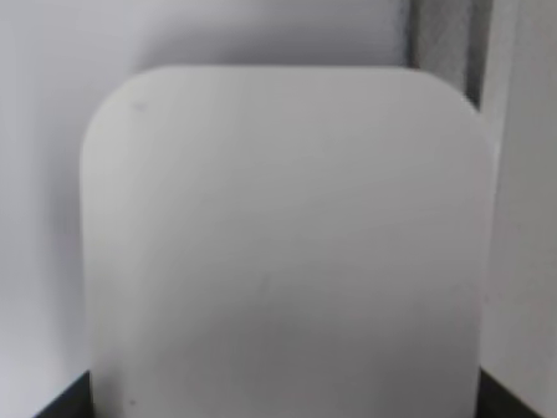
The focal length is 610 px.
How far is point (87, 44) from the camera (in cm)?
11.6
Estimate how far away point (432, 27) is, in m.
0.11
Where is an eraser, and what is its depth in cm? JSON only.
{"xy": [282, 331], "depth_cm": 9.4}
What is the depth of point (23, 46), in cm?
11.7
